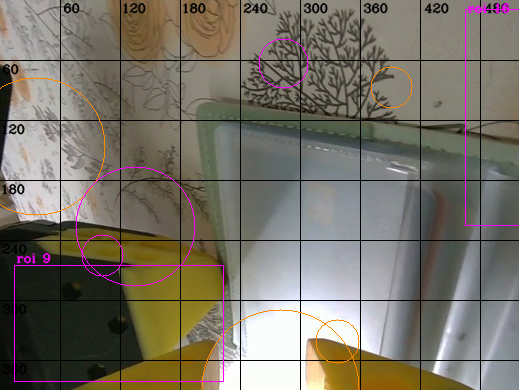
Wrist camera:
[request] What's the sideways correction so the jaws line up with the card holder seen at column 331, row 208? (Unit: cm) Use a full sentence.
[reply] The lateral offset of the card holder seen at column 331, row 208 from the gripper fingertips is 1.6 cm to the right.
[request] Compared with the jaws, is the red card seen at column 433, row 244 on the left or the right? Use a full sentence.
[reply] Horizontally, the red card seen at column 433, row 244 is offset from the gripper to the right.
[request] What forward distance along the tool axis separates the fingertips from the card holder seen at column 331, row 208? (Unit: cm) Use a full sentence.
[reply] For the fingertips to be even with the card holder seen at column 331, row 208, the arm must advance 1.1 cm.
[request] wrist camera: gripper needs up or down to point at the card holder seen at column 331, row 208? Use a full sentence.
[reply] Pointing the TCP at the card holder seen at column 331, row 208 means moving it in the image up.
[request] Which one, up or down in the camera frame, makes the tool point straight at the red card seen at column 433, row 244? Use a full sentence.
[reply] From the wrist cam's viewpoint, getting the tool on the red card seen at column 433, row 244 means going up.
